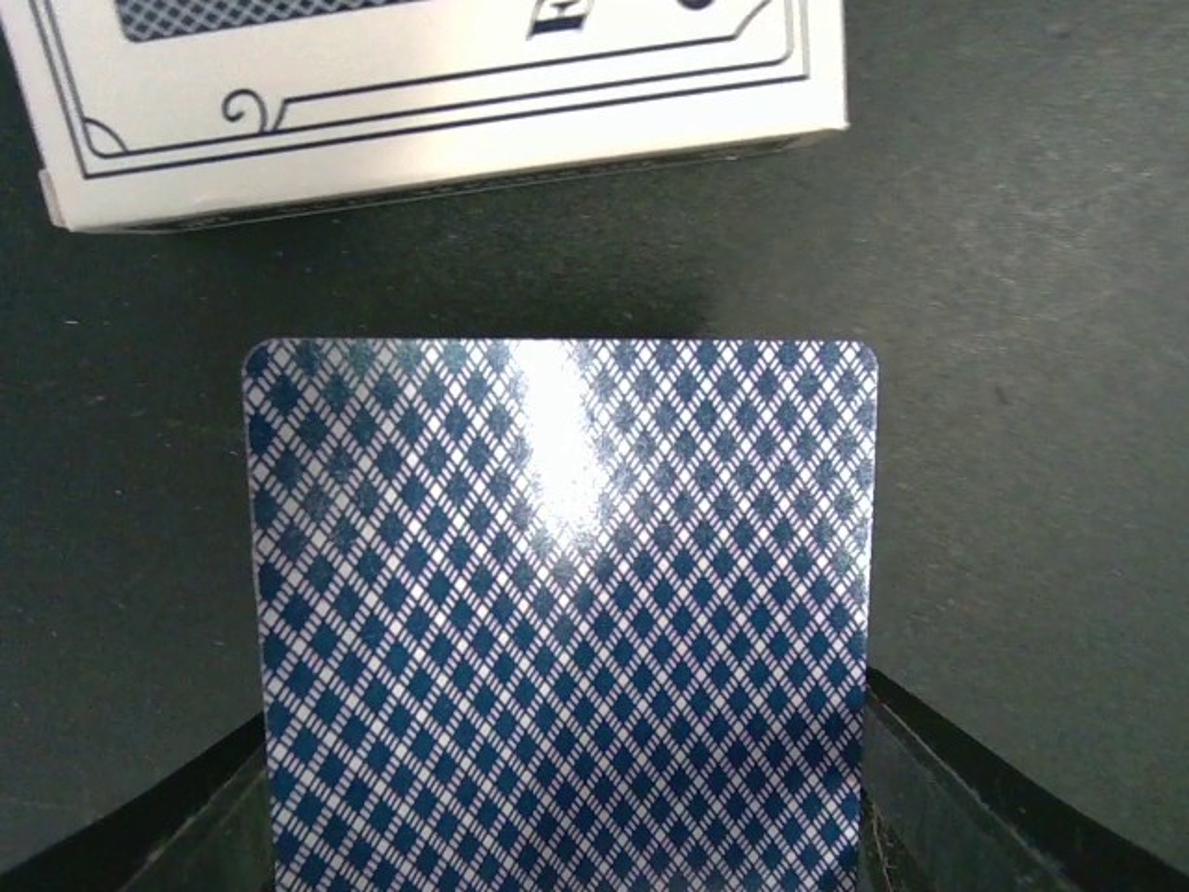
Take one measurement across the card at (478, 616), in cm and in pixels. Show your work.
Actual span ≈ 6.1 cm
Edges: (259, 616), (866, 616)
Apparent span = 866 - 259 = 607 px
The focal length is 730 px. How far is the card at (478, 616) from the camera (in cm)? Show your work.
Depth = focal length * actual span / apparent span = 730 * 6.1 / 607 = 7.3 cm
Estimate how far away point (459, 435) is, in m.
0.07
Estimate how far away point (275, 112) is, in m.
0.08
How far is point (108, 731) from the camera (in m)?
0.12
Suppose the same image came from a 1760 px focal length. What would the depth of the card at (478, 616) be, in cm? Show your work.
Depth = focal length * actual span / apparent span = 1760 * 6.1 / 607 = 17.7 cm
